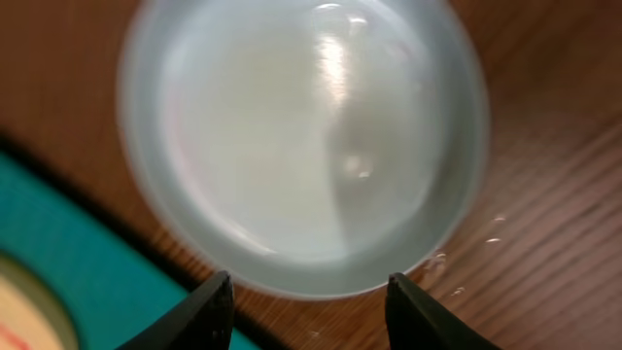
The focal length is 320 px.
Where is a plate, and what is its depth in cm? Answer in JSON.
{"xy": [306, 137], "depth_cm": 18.6}
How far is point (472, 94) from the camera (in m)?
0.157
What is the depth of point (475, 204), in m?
0.175
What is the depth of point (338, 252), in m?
0.204
